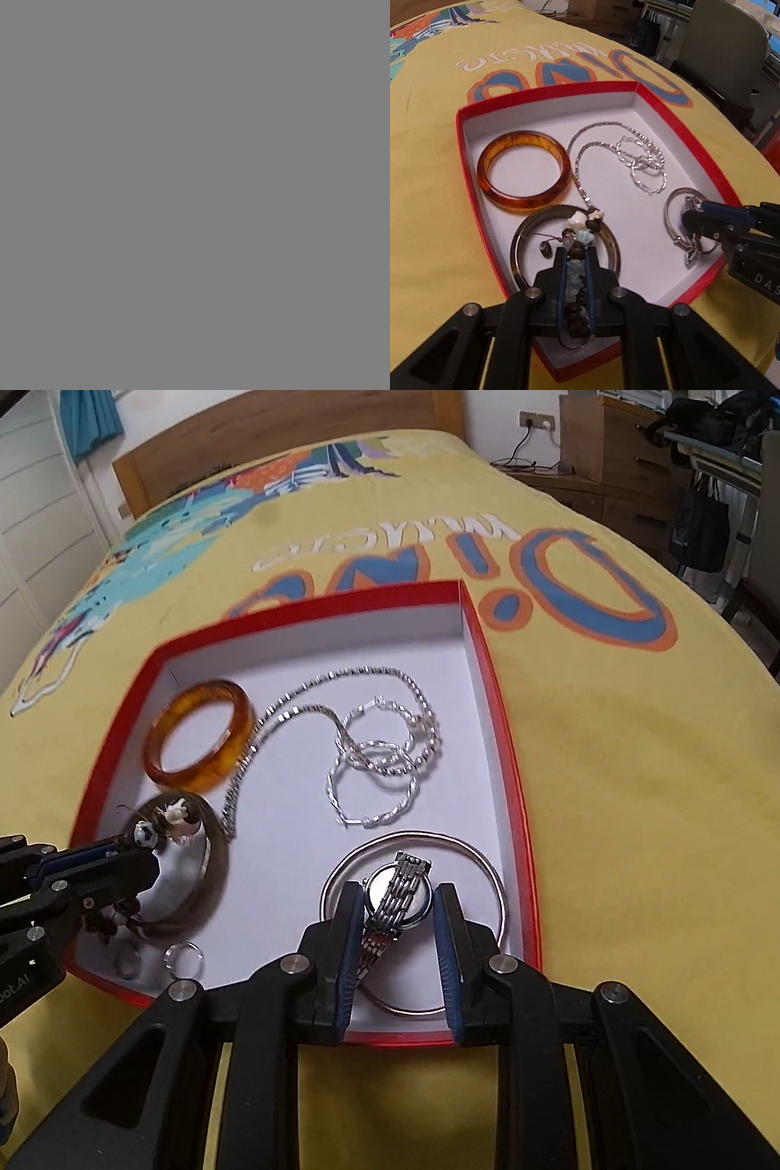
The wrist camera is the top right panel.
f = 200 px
Q1. which one closer to camera, pixel (734,212) or the red box at (546,91)?
A1. Pixel (734,212).

Q2. depth from camera for the silver watch at (691,258)
Roughly is fine. Don't use digits.
A2. One hundred fifty millimetres.

Q3. Find the distance between the red box at (546,91) and the silver watch at (691,258). Roughly is fine. Don't use digits.
A3. One hundred ninety-seven millimetres.

Q4. What's the depth of pixel (409,259) in this frame? Roughly is fine. Don't use digits.
A4. One hundred two millimetres.

